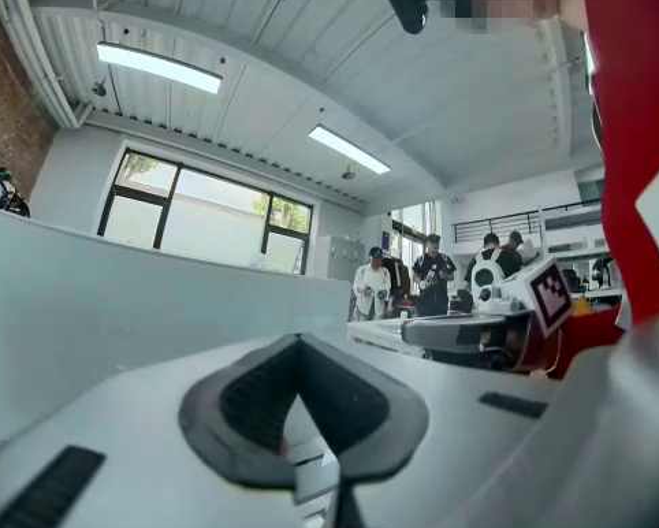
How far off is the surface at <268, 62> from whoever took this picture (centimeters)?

113.3 centimeters

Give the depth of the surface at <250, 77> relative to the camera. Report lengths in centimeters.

141.0 centimeters

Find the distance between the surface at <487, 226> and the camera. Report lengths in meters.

5.814 meters

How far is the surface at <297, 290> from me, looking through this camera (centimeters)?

25.4 centimeters

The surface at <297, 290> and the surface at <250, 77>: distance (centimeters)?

226.0 centimeters

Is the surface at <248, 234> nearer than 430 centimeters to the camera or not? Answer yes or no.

yes

